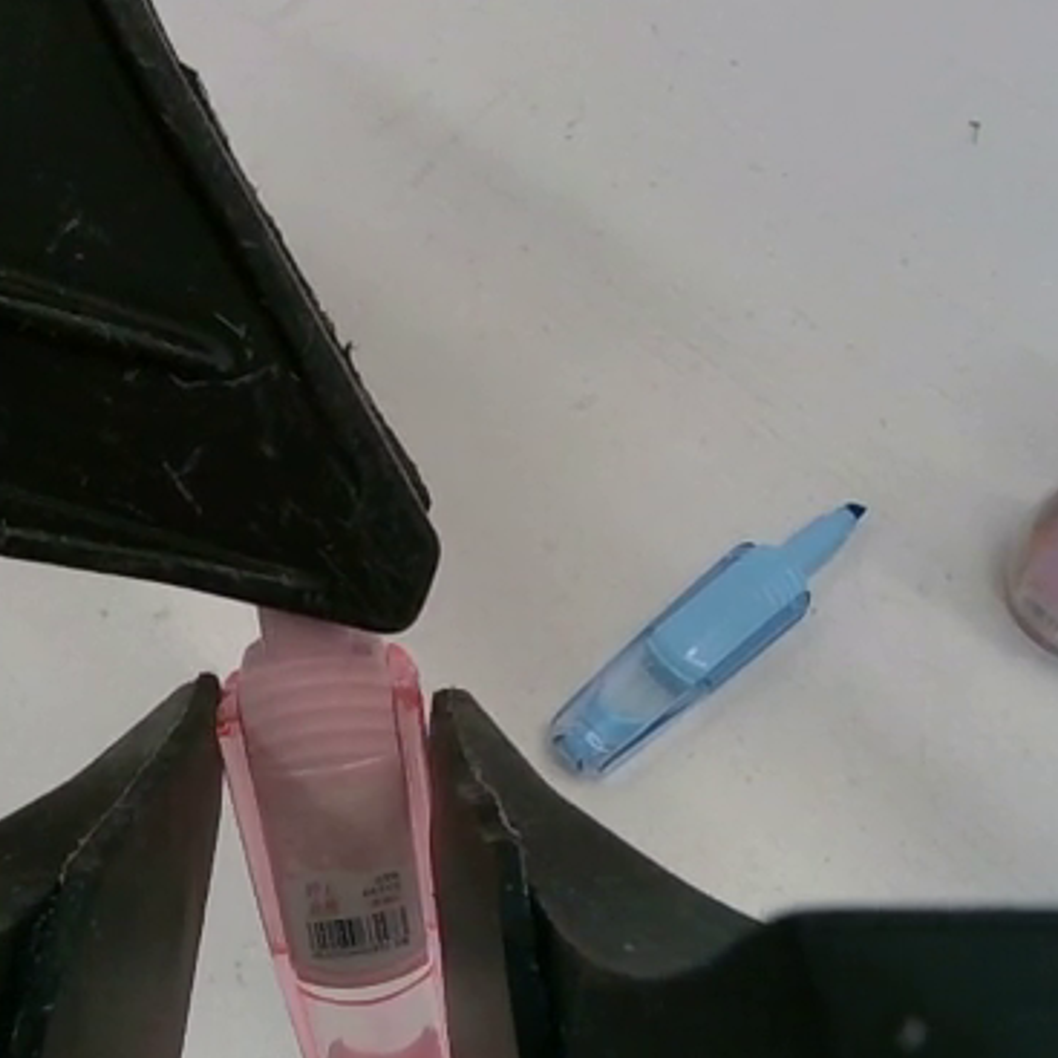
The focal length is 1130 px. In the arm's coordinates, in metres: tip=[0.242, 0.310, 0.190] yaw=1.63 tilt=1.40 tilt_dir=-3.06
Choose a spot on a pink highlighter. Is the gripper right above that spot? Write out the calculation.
Pink highlighter: at (324, 701)
Where the gripper would land: (324, 716)
Gap right in the image ≈ 0.002 m
Gap up in the image ≈ -0.001 m
Image right, in the arm's axes = (cos(yaw), sin(yaw)) = (cos(1.63), sin(1.63)) = (-0.059, 0.998)
Image up, in the arm's axes = (-sin(yaw), cos(yaw)) = (-0.998, -0.059)
Move = gap right · image right + gap up · image up = 0.002 · (-0.059, 0.998) + (-0.001) · (-0.998, -0.059) = (0.001, 0.002) m
Goal = tip + move = (0.242, 0.310) + (0.001, 0.002) = (0.243, 0.312) m
Length of the move = √(0.001² + 0.002²) = 0.002 m
Lined up (within 0.02 m)? 0.002 < 0.02, so yes
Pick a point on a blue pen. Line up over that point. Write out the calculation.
Blue pen: at (733, 615)
Where the gripper would land: (324, 716)
Gap right in the image ≈ 0.085 m
Gap up in the image ≈ 0.089 m
Image right, in the arm's axes = (cos(yaw), sin(yaw)) = (cos(1.63), sin(1.63)) = (-0.059, 0.998)
Image up, in the arm's axes = (-sin(yaw), cos(yaw)) = (-0.998, -0.059)
Move = gap right · image right + gap up · image up = 0.085 · (-0.059, 0.998) + 0.089 · (-0.998, -0.059) = (-0.094, 0.080) m
Goal = tip + move = (0.242, 0.310) + (-0.094, 0.080) = (0.148, 0.390) m
Length of the move = √((-0.094)² + 0.080²) = 0.123 m
Lined up before moving (within 0.02 m)? 0.123 ≥ 0.02, so no
